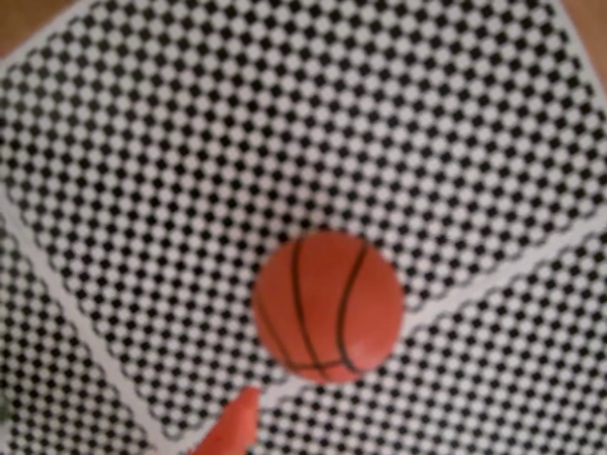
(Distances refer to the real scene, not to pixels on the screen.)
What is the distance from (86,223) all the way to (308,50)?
14.2 centimetres

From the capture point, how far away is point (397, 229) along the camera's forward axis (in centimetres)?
17.1

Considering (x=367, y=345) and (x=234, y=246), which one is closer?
(x=367, y=345)

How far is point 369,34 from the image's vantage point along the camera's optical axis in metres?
0.15

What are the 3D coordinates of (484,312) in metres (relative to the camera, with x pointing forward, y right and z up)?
(0.171, 0.094, -0.042)

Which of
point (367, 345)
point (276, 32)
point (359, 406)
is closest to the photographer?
point (367, 345)

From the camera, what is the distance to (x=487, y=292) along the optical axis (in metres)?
0.17

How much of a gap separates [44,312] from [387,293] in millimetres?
190

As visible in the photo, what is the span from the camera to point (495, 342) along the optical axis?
0.17 m

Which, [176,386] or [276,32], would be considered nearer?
[276,32]

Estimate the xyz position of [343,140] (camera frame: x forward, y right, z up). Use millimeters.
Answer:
(161, 21, 45)

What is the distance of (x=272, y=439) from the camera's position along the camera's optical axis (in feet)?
0.62

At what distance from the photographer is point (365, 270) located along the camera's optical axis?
0.12 metres

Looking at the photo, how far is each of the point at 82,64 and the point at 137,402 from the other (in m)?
0.18

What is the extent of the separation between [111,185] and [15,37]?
87mm

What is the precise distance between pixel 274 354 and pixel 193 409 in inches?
3.97

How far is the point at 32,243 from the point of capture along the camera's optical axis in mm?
174

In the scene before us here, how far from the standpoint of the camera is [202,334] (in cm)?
18.0

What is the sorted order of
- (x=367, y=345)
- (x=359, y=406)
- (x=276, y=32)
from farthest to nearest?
(x=359, y=406) → (x=276, y=32) → (x=367, y=345)

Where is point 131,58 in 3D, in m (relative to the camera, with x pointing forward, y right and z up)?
(0.160, -0.083, 0.084)

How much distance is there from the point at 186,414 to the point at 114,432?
52 millimetres

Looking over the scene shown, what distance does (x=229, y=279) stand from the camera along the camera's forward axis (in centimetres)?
17.6

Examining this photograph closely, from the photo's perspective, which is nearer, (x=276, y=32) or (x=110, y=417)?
(x=276, y=32)
